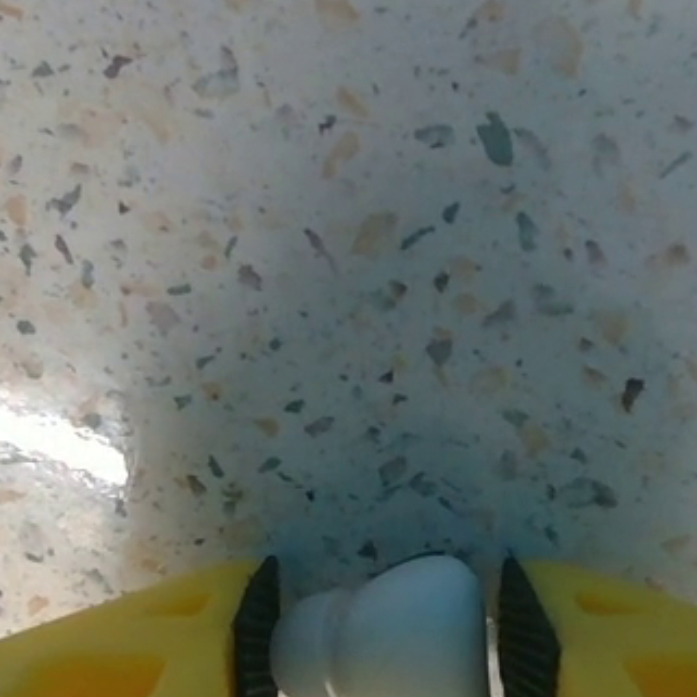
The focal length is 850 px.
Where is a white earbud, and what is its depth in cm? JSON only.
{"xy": [396, 648], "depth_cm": 8.2}
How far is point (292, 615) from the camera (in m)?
0.089
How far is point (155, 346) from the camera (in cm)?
8.8
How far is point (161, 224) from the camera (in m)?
0.085
